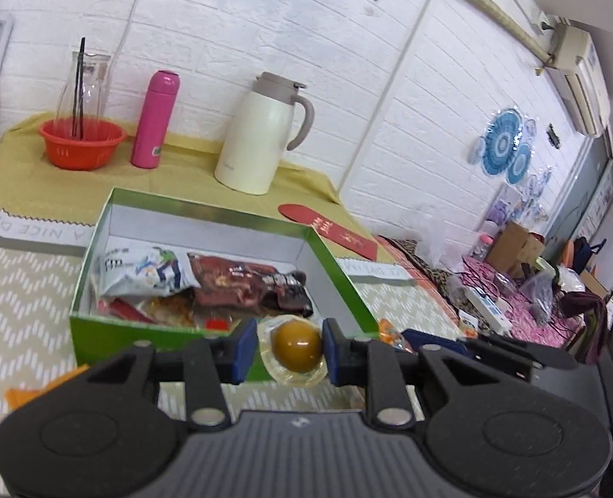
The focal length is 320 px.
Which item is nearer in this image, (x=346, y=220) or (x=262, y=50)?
(x=262, y=50)

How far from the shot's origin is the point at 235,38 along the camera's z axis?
569 millimetres

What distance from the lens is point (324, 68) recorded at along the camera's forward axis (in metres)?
0.691

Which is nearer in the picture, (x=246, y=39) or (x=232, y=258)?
(x=232, y=258)

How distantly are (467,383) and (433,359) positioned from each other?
13 mm

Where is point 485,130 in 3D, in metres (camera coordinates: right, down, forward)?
(0.695, -0.456, 1.026)

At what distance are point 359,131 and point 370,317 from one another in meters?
0.656

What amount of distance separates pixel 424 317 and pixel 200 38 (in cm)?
71.1

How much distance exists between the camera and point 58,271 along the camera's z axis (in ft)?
0.864

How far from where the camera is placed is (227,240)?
415mm

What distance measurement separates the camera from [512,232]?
136.0 cm

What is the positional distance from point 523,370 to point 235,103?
0.717 meters

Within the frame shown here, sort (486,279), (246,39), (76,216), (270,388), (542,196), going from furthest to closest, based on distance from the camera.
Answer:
(542,196), (486,279), (246,39), (76,216), (270,388)

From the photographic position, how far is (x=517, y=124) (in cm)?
108.5

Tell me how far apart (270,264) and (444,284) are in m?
0.675

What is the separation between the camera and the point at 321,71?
2.276ft

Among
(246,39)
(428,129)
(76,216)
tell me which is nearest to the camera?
(76,216)

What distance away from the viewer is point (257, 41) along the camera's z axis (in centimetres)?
59.1

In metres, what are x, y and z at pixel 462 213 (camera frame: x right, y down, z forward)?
(0.678, -0.151, 1.251)

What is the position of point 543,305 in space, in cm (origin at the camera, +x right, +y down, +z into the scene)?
(100.1, 24.0, 105.0)

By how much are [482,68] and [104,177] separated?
116.8cm

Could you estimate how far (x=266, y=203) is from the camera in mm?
664

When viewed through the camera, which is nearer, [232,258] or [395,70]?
[232,258]
